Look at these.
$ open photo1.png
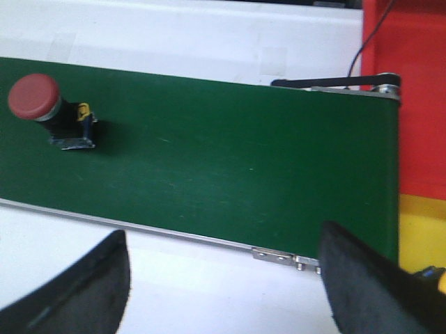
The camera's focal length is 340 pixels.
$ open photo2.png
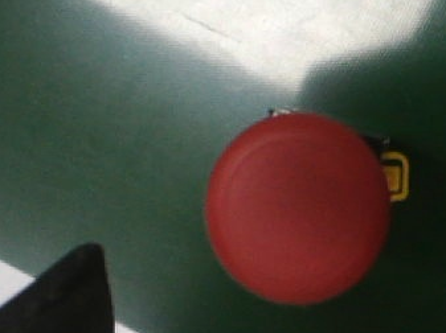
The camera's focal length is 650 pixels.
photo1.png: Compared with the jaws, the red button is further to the left in the image.
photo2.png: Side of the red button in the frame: right.
